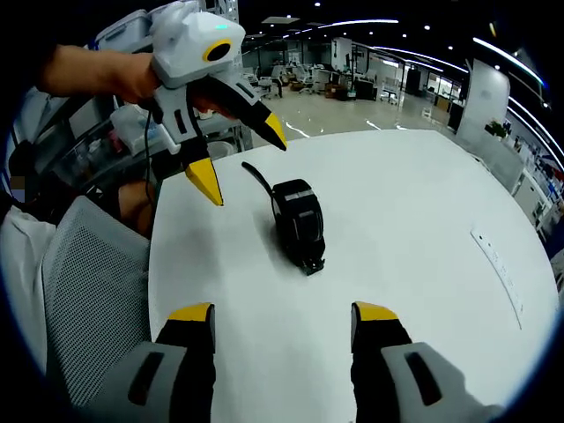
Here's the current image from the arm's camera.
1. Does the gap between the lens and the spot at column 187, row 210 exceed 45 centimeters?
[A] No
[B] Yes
A
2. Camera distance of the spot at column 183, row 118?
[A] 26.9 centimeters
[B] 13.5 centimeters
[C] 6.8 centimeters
B
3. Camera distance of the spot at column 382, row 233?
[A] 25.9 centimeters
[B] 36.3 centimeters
A
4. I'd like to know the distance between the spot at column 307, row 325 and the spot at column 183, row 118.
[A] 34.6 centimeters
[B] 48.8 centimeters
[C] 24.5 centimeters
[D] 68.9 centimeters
C
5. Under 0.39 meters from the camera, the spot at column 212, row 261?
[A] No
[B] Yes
B
